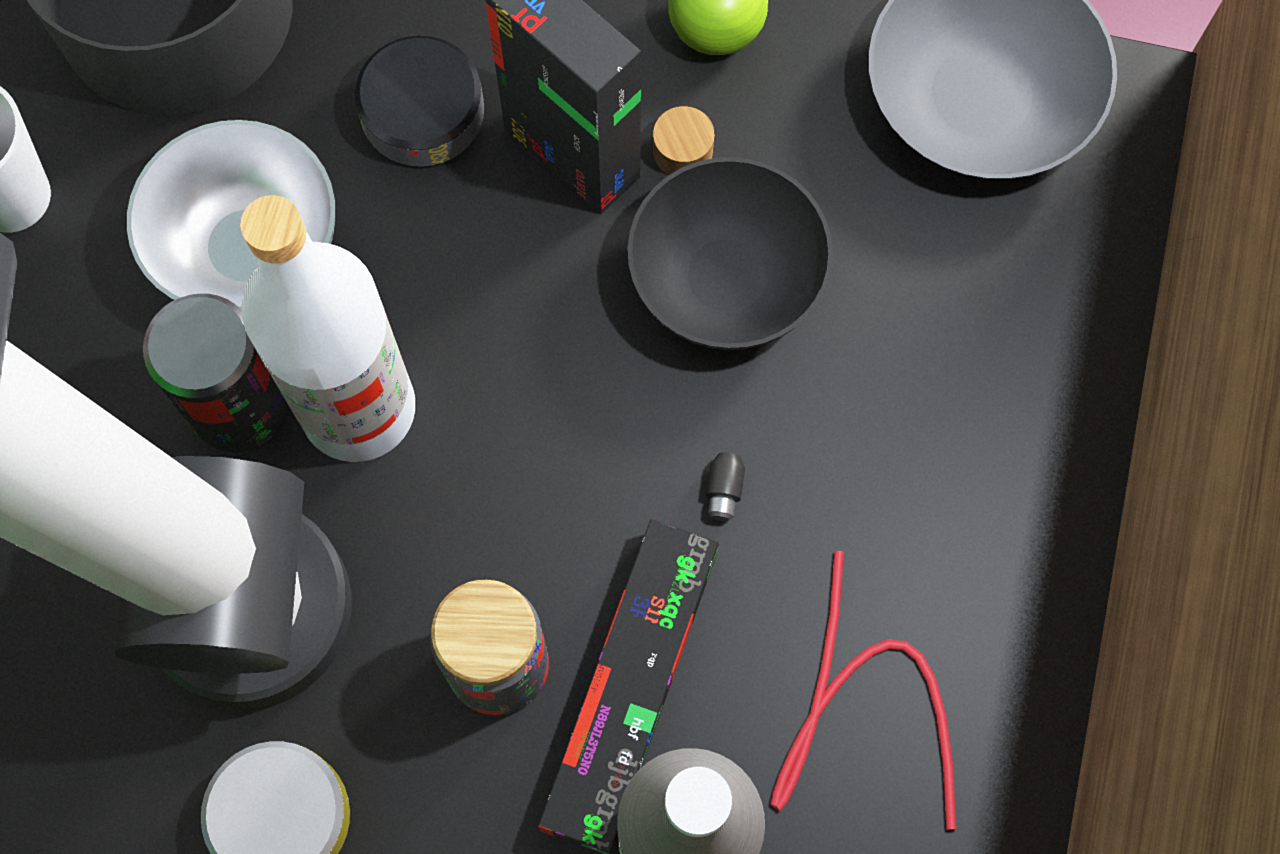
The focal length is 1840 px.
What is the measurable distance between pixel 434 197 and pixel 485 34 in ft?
0.420

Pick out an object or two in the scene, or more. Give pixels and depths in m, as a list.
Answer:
- jar (490,647): 1.044 m
- cylinder (682,138): 1.237 m

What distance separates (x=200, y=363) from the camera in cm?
108.8

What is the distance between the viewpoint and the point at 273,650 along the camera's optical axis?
3.354 feet

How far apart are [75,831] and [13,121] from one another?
0.455 m

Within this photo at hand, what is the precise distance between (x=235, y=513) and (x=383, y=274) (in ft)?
0.909

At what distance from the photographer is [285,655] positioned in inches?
40.86

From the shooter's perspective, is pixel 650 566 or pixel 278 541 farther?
pixel 650 566

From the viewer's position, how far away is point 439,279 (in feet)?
4.052

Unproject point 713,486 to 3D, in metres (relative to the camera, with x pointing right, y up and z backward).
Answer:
(0.047, -0.038, -1.173)

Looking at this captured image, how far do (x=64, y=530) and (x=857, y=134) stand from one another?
64.3cm

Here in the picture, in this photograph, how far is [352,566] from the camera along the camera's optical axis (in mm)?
1177

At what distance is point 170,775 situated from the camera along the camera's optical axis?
113.8 cm

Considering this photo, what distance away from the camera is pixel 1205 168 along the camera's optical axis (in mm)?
1172

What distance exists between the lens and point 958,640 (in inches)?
45.84

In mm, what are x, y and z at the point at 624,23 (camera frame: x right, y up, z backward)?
(-11, 283, -1292)

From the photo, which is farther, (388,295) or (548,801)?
(388,295)

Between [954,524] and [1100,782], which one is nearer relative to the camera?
[1100,782]
